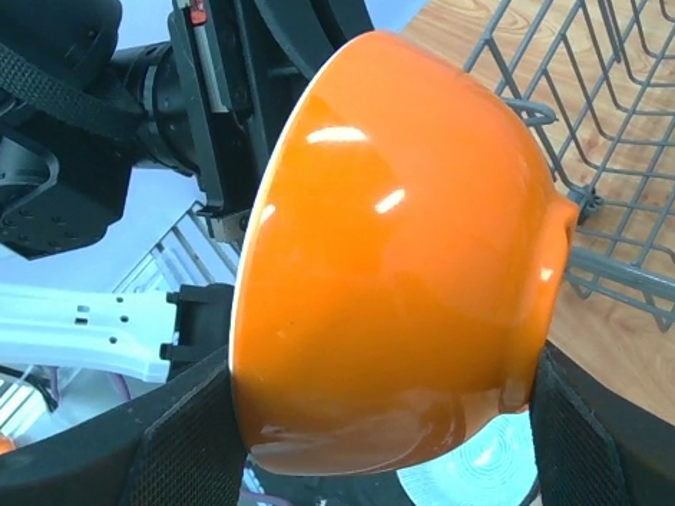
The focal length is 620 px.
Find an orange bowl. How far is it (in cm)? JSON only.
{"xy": [404, 258], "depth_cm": 11.4}
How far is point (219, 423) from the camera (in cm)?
11.6
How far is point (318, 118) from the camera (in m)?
0.12
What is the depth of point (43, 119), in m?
0.26
